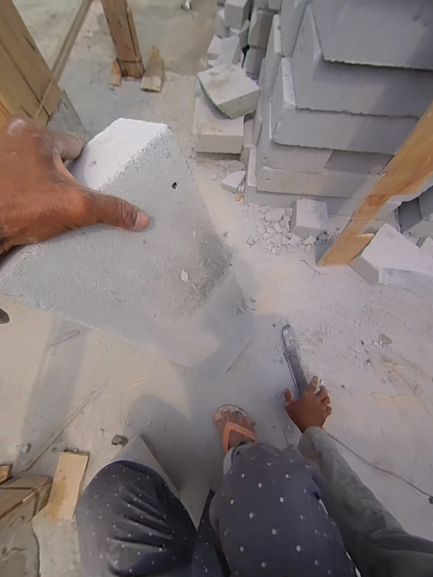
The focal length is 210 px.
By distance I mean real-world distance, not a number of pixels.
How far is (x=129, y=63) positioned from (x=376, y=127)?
131.2cm

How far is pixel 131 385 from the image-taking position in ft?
2.182

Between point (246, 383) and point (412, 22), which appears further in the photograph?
point (246, 383)

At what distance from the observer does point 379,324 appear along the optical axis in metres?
0.779

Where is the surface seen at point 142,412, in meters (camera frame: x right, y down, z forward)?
(-0.227, 0.380, 0.650)

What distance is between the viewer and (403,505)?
604 millimetres

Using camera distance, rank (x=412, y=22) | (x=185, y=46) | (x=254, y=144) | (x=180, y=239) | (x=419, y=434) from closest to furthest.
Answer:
(x=180, y=239) < (x=412, y=22) < (x=419, y=434) < (x=254, y=144) < (x=185, y=46)

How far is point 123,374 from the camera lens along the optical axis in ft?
2.211

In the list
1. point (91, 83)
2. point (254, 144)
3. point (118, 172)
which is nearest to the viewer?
point (118, 172)

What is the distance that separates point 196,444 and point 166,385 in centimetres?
18.9

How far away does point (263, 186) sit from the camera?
0.791 m

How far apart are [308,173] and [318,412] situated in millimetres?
753

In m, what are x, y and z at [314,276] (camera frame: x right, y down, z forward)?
(0.384, -0.048, 0.831)

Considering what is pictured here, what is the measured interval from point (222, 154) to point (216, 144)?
68mm

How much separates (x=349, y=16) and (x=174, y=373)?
2.916 feet

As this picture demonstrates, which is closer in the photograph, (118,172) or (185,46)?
(118,172)

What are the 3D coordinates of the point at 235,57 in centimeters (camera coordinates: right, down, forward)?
(9.9, -119.1, 108.8)

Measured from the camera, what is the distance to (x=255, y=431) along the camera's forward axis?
2.142ft

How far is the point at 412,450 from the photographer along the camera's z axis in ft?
2.162

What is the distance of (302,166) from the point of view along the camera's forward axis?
0.709 metres

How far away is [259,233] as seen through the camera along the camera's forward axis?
0.869 m

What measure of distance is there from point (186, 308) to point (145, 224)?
17.2cm

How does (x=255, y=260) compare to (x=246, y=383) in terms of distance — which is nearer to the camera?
(x=246, y=383)
